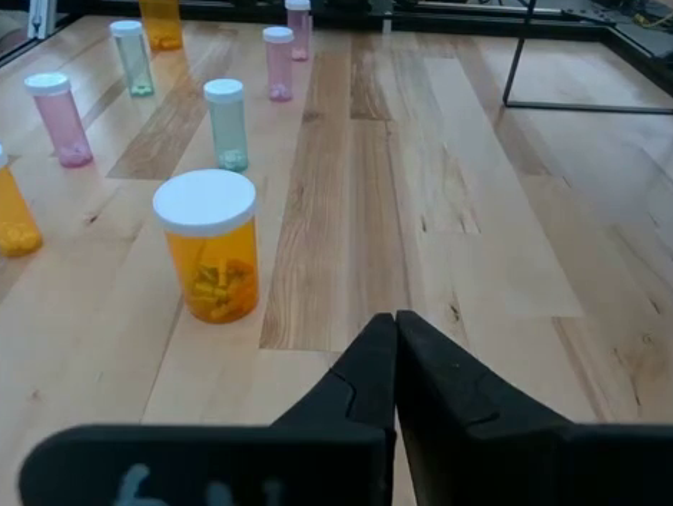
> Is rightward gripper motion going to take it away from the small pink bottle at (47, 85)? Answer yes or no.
yes
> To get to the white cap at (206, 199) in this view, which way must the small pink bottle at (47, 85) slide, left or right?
right
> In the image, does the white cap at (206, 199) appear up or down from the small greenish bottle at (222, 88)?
down
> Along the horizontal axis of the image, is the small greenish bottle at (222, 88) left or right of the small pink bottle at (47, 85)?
right
